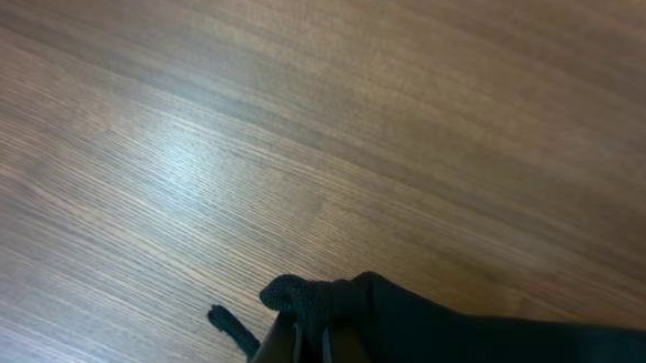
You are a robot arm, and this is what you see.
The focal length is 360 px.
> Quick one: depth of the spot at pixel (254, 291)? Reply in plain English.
Seen from the camera, the spot at pixel (254, 291) lies at a depth of 10.1 inches.
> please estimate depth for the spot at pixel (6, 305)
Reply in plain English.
Relative to the camera, the spot at pixel (6, 305) sits at a depth of 9.7 inches.
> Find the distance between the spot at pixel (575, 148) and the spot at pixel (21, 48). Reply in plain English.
The segment joining the spot at pixel (575, 148) and the spot at pixel (21, 48) has a length of 17.5 inches.
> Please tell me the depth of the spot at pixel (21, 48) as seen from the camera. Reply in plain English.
The spot at pixel (21, 48) is at a depth of 11.0 inches.
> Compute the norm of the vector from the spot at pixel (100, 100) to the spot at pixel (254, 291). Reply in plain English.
Straight-line distance, the spot at pixel (100, 100) to the spot at pixel (254, 291): 7.4 inches.
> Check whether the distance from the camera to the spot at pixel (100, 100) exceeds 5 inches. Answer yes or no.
yes
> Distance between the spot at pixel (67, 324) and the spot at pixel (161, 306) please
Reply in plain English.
In the real scene, the spot at pixel (67, 324) and the spot at pixel (161, 306) are separated by 2.6 inches, point to point.
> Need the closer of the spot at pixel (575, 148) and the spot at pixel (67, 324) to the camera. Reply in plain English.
Between the spot at pixel (575, 148) and the spot at pixel (67, 324), the one that comes first in depth is the spot at pixel (67, 324).
